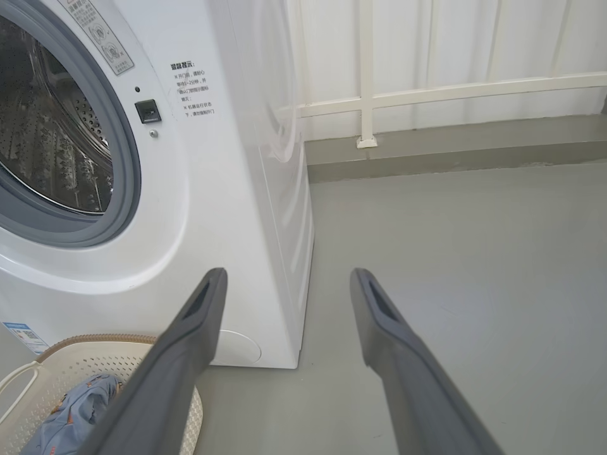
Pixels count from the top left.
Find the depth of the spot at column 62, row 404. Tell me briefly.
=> Approximately 45.6 centimetres.
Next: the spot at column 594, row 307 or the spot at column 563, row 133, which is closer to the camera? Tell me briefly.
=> The spot at column 594, row 307, it seems.
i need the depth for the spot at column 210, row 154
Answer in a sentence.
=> The depth is 30.5 centimetres.
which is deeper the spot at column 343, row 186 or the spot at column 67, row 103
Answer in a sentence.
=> That would be the spot at column 343, row 186.
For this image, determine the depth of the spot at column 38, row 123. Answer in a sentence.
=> I'd say 55.4 centimetres.
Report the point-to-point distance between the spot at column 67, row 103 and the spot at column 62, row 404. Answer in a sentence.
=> My estimate is 58.2 centimetres.
